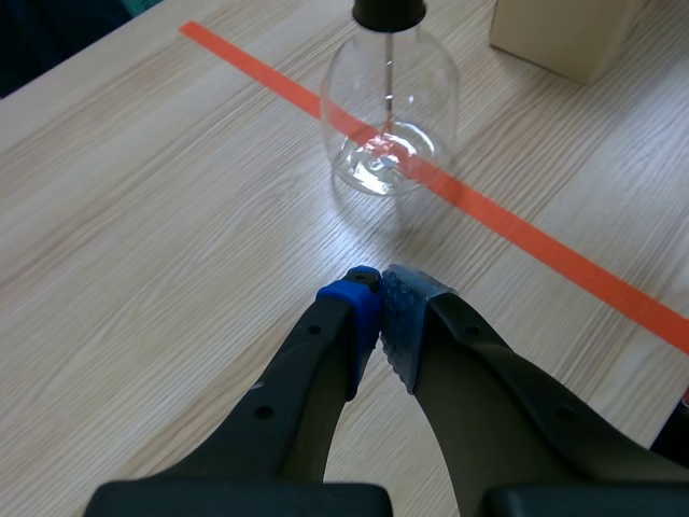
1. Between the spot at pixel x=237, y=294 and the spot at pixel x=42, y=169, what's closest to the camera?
The spot at pixel x=237, y=294.
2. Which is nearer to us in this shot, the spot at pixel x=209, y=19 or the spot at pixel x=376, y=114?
The spot at pixel x=376, y=114.
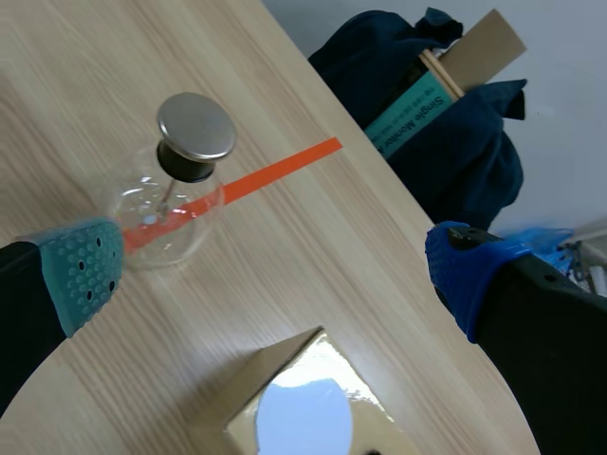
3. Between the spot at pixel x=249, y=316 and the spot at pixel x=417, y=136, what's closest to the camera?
The spot at pixel x=249, y=316.
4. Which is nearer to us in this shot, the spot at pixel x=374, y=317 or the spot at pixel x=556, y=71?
The spot at pixel x=374, y=317.
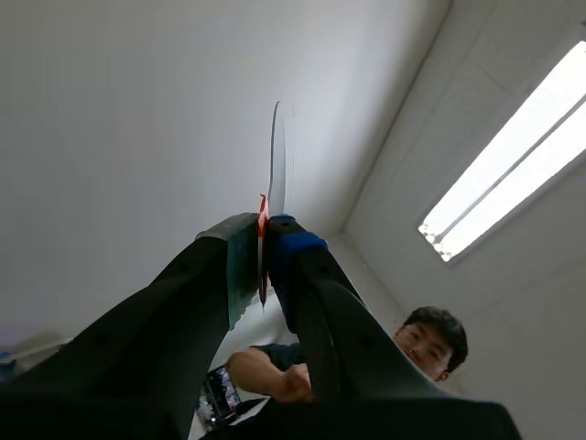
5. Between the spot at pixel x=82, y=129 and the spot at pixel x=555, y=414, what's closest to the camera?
The spot at pixel x=82, y=129.
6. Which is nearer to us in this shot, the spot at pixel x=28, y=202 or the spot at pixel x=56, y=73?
The spot at pixel x=56, y=73.
